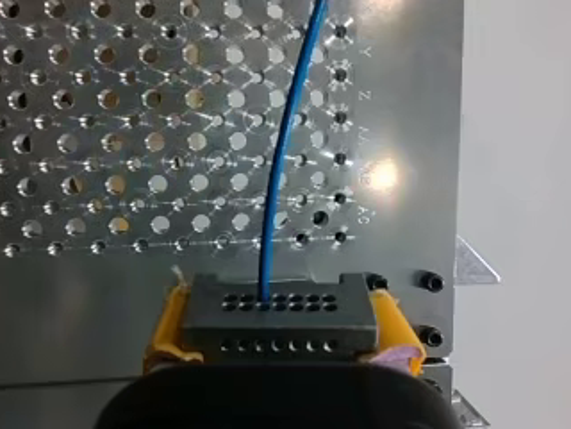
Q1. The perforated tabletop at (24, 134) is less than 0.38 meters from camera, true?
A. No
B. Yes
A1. B

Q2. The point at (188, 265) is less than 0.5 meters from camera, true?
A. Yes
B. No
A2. A

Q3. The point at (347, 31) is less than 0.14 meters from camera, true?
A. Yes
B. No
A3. B

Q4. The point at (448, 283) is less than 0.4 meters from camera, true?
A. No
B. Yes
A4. B

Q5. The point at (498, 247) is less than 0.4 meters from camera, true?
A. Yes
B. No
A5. A

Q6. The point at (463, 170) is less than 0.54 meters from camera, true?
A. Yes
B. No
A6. A

